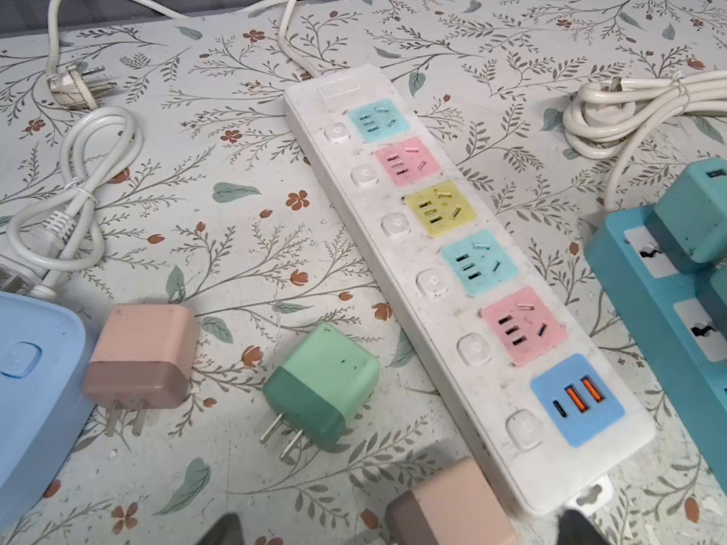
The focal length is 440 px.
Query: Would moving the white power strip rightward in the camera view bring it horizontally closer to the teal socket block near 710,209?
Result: yes
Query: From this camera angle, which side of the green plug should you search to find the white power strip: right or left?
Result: right
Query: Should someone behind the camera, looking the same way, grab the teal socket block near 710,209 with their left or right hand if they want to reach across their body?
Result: left
